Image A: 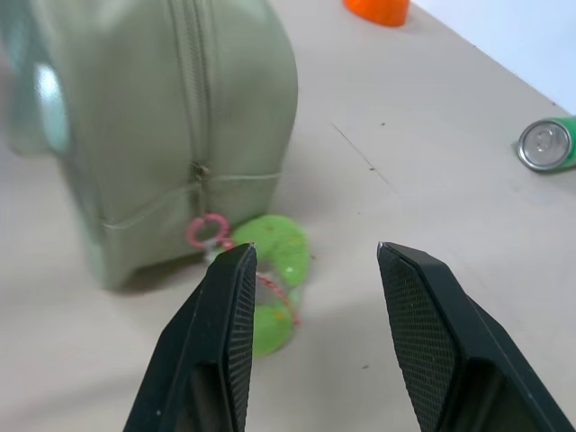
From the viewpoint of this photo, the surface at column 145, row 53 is 12.6 cm away.
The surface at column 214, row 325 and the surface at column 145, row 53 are 10.5 cm apart.
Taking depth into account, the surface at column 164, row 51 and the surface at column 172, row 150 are 3.8 cm apart.
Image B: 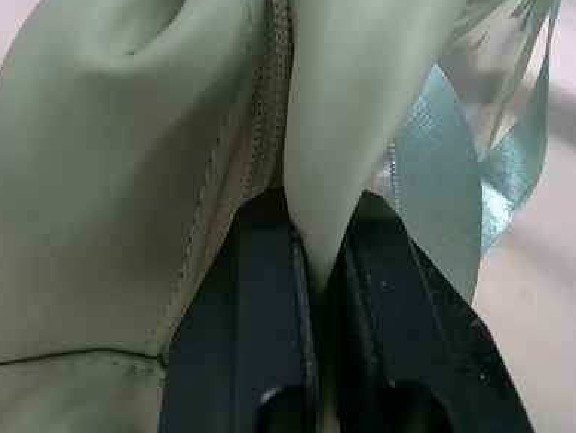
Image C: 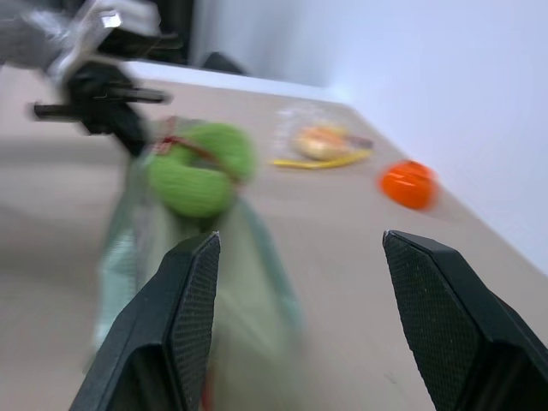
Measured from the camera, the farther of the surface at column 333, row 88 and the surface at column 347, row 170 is the surface at column 333, row 88.
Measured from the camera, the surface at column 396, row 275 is 9.6 cm away.
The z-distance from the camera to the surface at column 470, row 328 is 6.2 cm.
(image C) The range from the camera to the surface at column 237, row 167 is 24.2 cm.
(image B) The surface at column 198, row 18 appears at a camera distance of 8.5 cm.
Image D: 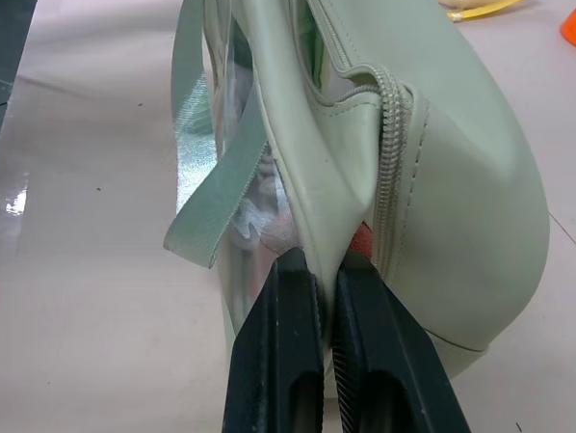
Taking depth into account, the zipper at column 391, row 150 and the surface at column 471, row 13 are 51.3 cm apart.
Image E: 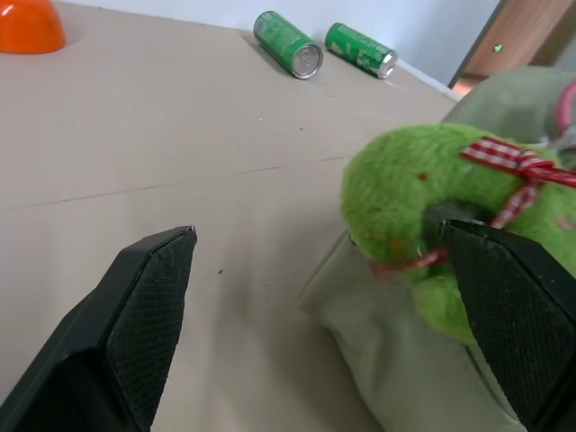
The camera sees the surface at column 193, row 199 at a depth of 24.6 cm.
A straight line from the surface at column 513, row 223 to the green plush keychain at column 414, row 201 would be 2.8 cm long.
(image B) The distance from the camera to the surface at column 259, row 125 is 9.3 cm.
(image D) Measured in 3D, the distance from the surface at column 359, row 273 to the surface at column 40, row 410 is 18.1 cm.
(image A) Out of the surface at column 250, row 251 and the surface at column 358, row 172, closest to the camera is the surface at column 250, row 251.
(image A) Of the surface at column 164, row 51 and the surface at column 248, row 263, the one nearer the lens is the surface at column 248, row 263.
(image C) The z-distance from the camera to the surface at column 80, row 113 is 30.2 cm.
